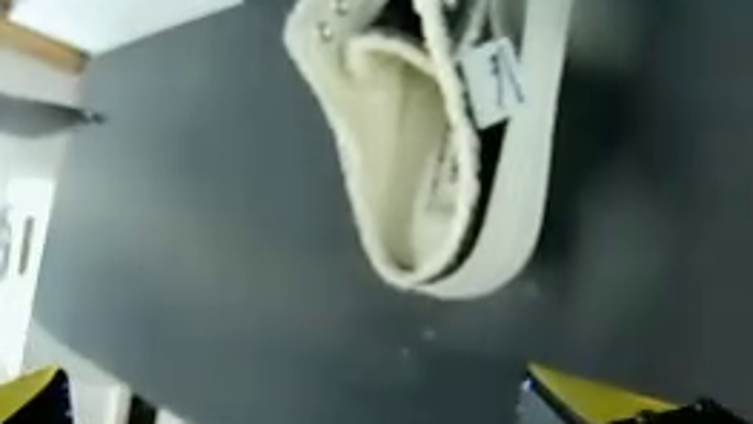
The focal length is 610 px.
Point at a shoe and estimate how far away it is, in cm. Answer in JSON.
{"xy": [485, 24], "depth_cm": 25.6}
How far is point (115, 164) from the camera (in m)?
0.66
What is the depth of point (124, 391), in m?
1.72
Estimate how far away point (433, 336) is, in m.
0.30
